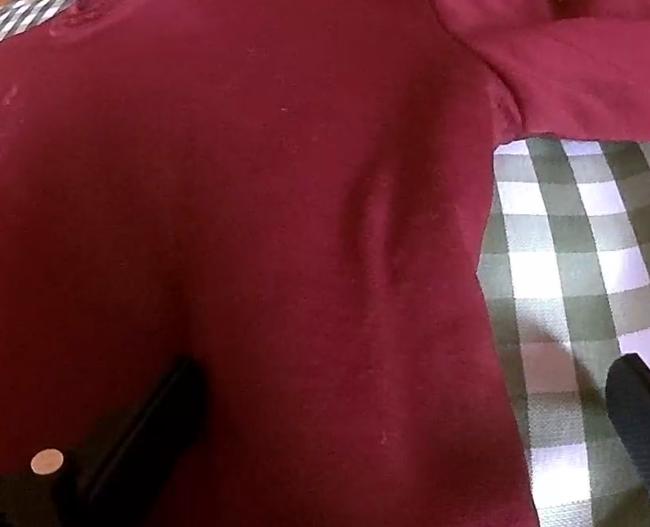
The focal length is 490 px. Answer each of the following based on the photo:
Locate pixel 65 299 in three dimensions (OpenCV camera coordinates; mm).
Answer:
(-82, 13, 139)

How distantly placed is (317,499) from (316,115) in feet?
0.42

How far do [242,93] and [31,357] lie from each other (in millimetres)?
123

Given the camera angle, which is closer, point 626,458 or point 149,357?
point 626,458

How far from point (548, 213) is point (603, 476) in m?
0.08

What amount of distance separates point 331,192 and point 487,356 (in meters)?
0.07

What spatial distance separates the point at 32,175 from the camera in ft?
0.57

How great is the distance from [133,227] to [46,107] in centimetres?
10.4

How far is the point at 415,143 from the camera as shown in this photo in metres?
0.16

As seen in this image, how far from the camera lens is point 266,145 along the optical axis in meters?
0.17

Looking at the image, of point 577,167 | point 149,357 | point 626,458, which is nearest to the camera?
point 626,458

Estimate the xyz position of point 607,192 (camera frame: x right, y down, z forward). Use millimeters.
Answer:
(94, -23, 145)

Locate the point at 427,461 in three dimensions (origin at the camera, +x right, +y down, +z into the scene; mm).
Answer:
(21, 44, 101)

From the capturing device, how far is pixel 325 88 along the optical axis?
0.591 feet

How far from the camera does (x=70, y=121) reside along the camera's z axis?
190 millimetres

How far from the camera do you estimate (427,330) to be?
0.395 feet

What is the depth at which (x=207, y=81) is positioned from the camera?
0.19 m

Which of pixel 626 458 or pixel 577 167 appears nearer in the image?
pixel 626 458

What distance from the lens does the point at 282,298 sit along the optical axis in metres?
0.13

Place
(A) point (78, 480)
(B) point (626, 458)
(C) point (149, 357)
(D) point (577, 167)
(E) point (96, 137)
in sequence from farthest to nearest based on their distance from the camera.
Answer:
1. (E) point (96, 137)
2. (D) point (577, 167)
3. (C) point (149, 357)
4. (B) point (626, 458)
5. (A) point (78, 480)

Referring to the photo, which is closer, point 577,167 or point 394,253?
point 394,253

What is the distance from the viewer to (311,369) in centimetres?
11.6

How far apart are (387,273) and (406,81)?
8.7 centimetres
